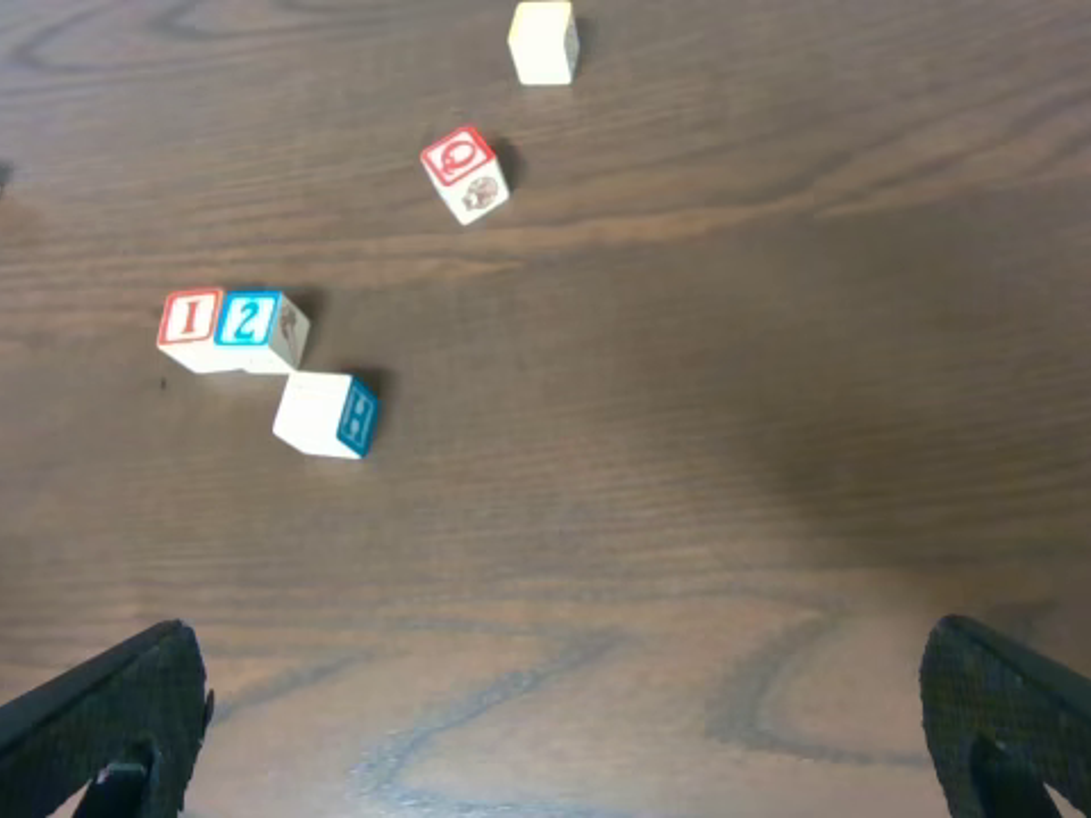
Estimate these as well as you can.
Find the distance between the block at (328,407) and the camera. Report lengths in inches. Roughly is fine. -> 13 in
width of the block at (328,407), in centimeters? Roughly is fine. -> 4 cm
